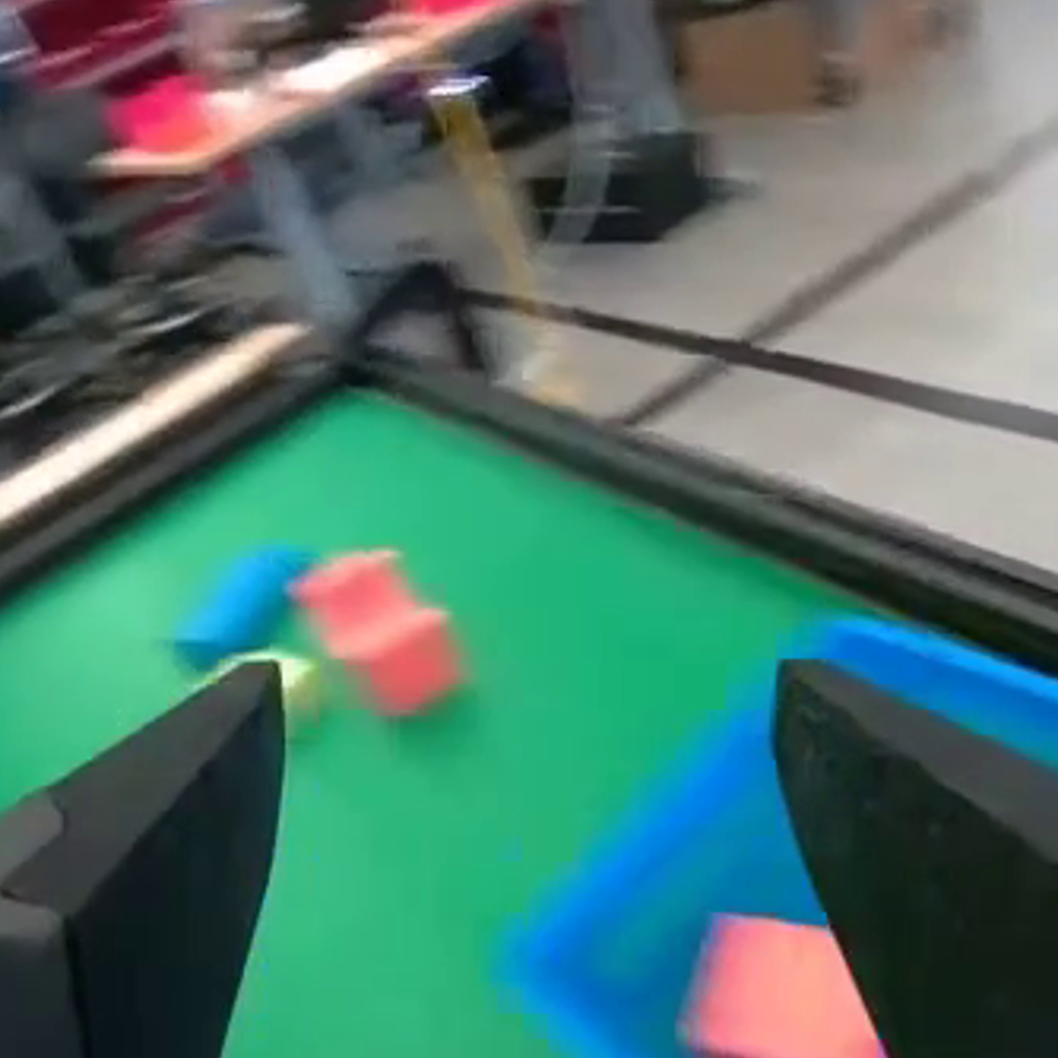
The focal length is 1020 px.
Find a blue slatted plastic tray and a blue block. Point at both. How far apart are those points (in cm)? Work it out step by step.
Blue slatted plastic tray: at (698, 856), depth ~ 20.9 cm
Blue block: at (235, 625), depth ~ 40.4 cm
Offset in the image plane ~ 13.5 cm
Depth offset = 40.4 - 20.9 = 19.5 cm
Distance = sqrt(offset in the image plane**2 + depth offset**2) = sqrt(13.5**2 + 19.5**2) = 23.7 cm
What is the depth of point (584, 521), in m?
0.399
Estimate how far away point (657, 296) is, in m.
2.450
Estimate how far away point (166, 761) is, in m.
0.078
